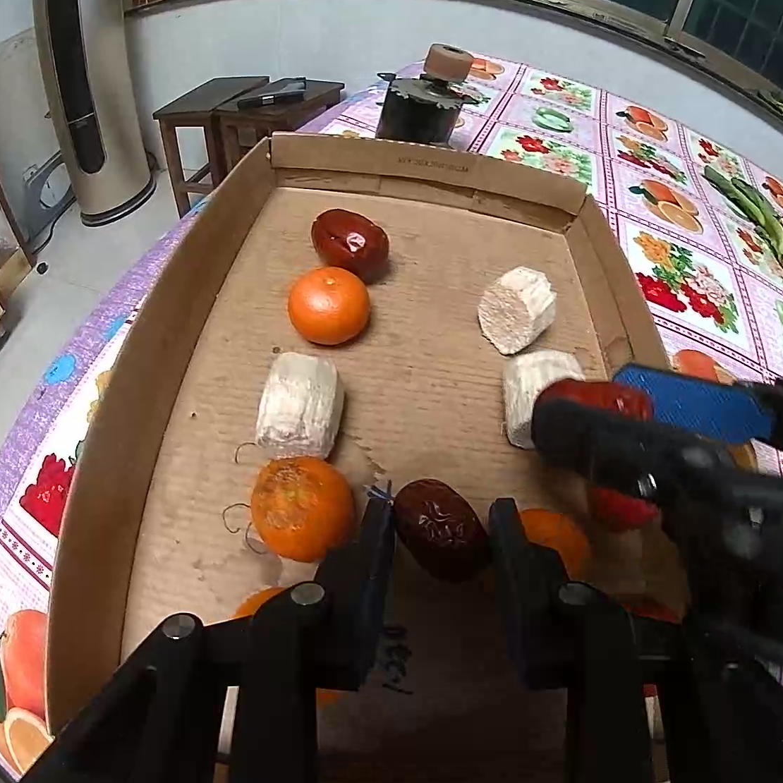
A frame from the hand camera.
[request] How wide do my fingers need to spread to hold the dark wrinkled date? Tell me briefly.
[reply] 2.2 cm wide.
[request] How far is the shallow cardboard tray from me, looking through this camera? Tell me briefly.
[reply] Estimated at 11.3 cm.
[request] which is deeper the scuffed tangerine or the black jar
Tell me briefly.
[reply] The black jar, by depth.
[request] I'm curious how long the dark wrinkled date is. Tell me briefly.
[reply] Around 3.3 cm, longest side.
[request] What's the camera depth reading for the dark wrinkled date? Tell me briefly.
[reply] It's about 11.2 cm away.
